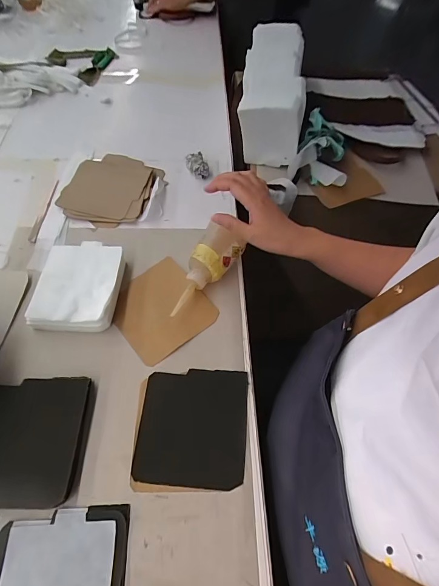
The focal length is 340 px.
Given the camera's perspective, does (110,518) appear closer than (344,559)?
No

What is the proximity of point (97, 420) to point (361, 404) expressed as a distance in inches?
11.97

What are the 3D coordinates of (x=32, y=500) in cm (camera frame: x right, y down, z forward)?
(-20.0, 22.2, 36.1)

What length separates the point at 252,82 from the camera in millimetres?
652

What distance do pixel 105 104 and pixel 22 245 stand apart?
16.90 inches

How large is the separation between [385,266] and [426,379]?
0.28 meters

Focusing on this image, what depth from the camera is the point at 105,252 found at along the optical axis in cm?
50.5

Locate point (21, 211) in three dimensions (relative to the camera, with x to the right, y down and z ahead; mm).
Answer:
(-335, -138, 570)

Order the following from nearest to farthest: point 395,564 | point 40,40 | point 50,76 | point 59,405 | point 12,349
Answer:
1. point 395,564
2. point 59,405
3. point 12,349
4. point 50,76
5. point 40,40

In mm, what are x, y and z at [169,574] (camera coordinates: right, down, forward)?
(-50, 283, 340)

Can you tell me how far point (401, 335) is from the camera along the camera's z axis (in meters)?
0.28

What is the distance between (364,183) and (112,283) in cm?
53.4

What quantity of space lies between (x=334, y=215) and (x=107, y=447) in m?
0.55

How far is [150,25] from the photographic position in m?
1.08

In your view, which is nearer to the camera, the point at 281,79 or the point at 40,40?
the point at 281,79

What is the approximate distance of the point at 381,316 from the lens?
0.31 m

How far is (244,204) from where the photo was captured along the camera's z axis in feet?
1.49

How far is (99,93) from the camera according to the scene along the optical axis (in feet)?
2.50

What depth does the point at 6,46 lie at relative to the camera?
33.91 inches

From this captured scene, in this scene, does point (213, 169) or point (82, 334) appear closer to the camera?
point (82, 334)

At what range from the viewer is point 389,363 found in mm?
276

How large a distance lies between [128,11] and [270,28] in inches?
21.05

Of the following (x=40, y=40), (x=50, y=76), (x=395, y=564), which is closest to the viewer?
(x=395, y=564)
